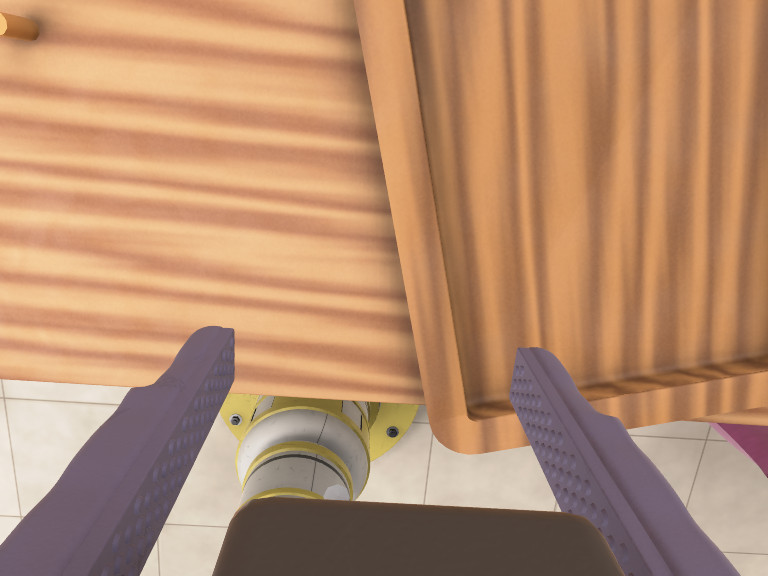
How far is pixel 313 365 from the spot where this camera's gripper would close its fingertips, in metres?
0.229

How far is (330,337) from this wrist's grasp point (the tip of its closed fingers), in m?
0.219

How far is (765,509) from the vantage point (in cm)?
132.1

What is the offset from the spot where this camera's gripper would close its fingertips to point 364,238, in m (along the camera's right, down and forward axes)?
(-0.010, -0.053, 0.196)

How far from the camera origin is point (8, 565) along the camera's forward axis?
0.077m

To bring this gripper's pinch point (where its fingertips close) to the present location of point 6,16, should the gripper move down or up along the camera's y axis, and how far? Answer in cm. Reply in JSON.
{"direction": "up", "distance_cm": 16.1}

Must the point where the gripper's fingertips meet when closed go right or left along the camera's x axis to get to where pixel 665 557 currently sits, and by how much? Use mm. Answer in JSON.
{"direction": "right", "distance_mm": 46}

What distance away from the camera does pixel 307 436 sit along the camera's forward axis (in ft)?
2.769

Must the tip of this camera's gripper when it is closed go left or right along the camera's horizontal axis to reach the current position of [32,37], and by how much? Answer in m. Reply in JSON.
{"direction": "left", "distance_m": 0.193}

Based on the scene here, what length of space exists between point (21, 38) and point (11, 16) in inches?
0.56

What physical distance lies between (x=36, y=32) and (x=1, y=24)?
0.090ft

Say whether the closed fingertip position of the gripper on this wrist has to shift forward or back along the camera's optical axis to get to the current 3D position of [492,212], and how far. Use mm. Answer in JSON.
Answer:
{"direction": "forward", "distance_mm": 188}

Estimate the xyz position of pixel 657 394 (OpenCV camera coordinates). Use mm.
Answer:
(178, 69, 374)

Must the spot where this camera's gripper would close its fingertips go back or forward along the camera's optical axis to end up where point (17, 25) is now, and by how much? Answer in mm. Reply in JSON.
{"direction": "forward", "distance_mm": 135}

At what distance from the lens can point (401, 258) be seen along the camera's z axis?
0.342 metres

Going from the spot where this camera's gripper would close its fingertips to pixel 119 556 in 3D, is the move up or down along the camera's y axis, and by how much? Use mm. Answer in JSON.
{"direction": "down", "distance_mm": 19}

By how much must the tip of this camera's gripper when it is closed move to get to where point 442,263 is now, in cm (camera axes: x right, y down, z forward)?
(3.8, -3.7, 17.6)

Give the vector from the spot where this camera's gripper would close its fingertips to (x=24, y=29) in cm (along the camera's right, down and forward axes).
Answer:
(-19.1, -16.1, 14.1)

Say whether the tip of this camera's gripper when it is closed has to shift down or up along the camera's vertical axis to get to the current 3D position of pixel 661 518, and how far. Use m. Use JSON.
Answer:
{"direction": "down", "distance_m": 0.017}
